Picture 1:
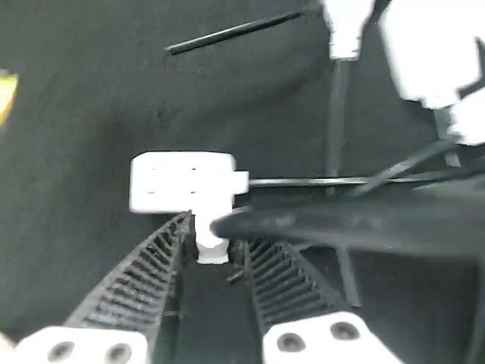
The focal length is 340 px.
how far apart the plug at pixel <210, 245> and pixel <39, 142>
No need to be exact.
16 centimeters
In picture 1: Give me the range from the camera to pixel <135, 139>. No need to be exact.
21 centimeters
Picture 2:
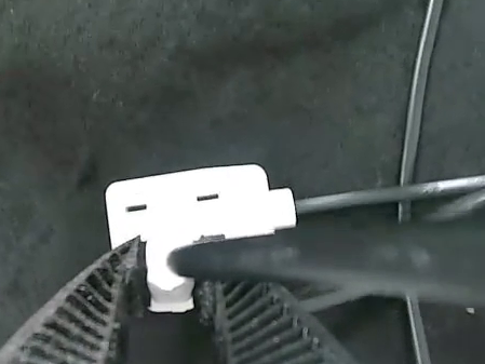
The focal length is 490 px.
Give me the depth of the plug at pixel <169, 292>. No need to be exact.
12 centimeters
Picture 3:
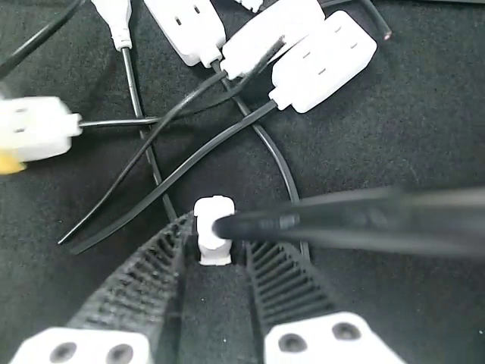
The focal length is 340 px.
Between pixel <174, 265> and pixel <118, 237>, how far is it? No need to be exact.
10 centimeters
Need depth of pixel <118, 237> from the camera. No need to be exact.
19 centimeters
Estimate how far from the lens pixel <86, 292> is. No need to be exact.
19 centimeters
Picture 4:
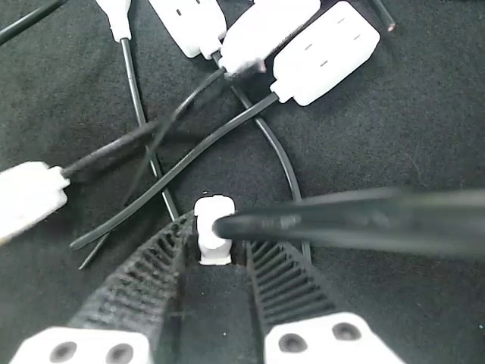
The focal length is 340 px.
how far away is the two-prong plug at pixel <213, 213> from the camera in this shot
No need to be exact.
13 centimeters
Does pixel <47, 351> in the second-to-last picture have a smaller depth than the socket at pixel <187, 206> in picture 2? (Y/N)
Y
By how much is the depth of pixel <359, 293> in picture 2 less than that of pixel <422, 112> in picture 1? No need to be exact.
3 centimeters
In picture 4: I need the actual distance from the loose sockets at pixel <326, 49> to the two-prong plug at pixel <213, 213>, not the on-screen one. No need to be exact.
10 centimeters
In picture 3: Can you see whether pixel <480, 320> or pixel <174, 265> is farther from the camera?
pixel <480, 320>
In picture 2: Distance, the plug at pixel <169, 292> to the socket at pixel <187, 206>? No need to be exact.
3 centimeters
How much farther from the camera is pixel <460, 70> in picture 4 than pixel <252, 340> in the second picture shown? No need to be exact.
9 centimeters
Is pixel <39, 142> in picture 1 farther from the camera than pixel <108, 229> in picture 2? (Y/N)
Y
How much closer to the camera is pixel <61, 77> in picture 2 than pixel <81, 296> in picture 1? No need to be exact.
3 centimeters
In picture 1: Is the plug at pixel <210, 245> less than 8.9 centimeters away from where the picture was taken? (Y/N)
N
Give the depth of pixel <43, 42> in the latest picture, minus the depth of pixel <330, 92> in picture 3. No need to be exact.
3 centimeters
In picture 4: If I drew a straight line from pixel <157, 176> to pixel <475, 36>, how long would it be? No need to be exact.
19 centimeters
